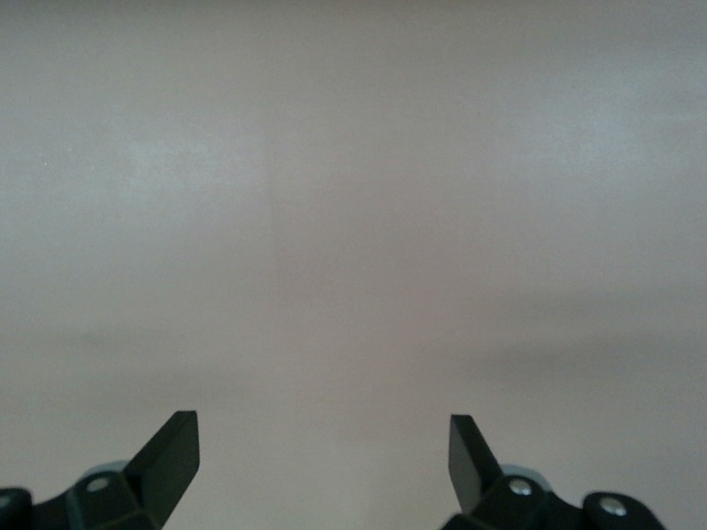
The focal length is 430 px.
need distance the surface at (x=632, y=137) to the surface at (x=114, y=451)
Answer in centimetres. 81.2
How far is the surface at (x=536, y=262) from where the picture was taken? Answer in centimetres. 54.8
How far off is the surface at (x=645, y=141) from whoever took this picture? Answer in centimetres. 52.5
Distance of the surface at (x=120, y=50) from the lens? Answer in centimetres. 53.8
